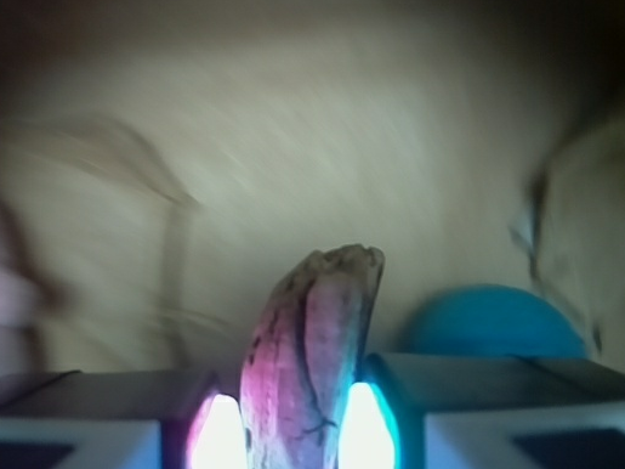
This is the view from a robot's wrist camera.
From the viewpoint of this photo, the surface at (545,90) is 13.7 centimetres away.
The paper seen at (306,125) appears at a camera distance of 13.3 centimetres.
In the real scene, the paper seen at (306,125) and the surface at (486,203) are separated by 6.5 centimetres, point to point.
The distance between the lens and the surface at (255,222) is 13.4 centimetres.
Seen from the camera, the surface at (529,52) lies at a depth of 13.6 centimetres.
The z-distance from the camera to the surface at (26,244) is 12.9 centimetres.
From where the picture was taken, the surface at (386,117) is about 13.5 centimetres away.
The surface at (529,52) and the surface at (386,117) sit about 5.3 centimetres from each other.
